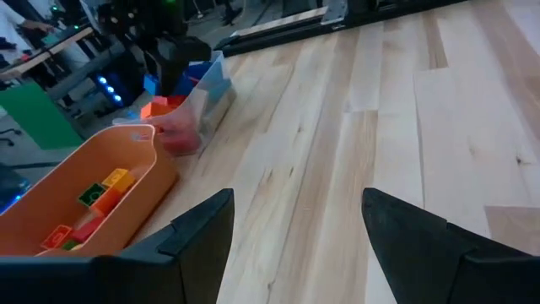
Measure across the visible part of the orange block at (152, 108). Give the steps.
True size ≈ 3.8 cm
Endpoints: (141, 111), (168, 106)
Size in the image = √((168 − 141)² + (111 − 106)²) = 27 px
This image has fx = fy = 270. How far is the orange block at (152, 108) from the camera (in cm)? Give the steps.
Depth = focal length × true size ÷ size in the image = 270 × 3.8 ÷ 27 = 38.0 cm
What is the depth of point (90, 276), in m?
0.035
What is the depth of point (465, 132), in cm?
28.0
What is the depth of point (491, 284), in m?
0.051
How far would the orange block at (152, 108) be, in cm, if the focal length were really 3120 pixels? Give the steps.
Depth = focal length × true size ÷ size in the image = 3120 × 3.8 ÷ 27 = 439.1 cm
